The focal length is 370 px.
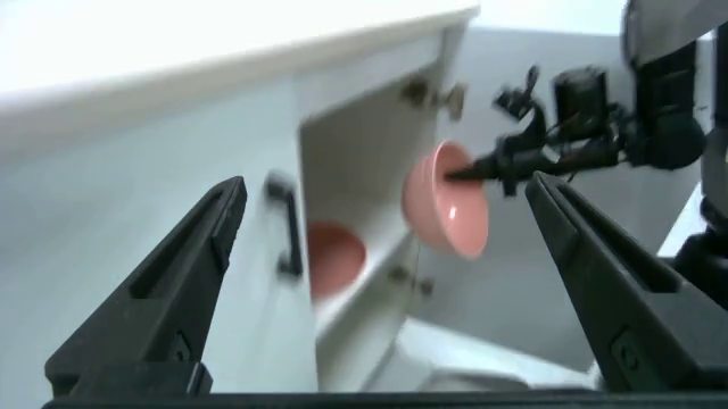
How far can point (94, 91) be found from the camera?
0.141m

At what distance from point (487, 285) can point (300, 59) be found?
2.138ft

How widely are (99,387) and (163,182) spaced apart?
0.143m

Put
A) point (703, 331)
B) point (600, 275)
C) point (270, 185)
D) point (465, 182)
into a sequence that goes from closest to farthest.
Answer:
1. point (703, 331)
2. point (600, 275)
3. point (270, 185)
4. point (465, 182)

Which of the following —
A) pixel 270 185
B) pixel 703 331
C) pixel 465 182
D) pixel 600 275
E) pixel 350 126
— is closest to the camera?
pixel 703 331

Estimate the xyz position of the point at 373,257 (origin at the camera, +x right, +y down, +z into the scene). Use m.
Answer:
(0.015, 0.075, 0.616)

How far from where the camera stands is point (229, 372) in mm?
292

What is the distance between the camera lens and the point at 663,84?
0.394 meters

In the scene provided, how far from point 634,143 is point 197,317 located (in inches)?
20.23

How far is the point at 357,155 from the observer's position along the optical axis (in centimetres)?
74.7

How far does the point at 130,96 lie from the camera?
152 mm

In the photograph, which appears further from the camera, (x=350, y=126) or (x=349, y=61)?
(x=350, y=126)

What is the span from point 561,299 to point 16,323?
2.609 feet

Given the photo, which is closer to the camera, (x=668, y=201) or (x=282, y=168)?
(x=282, y=168)

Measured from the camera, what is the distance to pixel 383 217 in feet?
2.335

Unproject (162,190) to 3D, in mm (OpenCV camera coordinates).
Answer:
(-102, -11, 184)

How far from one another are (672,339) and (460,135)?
0.597 meters

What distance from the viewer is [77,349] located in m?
0.066

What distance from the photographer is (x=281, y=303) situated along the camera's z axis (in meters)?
0.335

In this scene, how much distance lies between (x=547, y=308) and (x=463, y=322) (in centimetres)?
18.0

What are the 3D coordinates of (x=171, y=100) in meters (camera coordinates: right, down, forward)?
(-0.090, -0.052, 0.169)

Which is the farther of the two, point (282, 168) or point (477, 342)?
point (477, 342)

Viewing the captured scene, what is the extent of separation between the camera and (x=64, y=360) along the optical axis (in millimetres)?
64
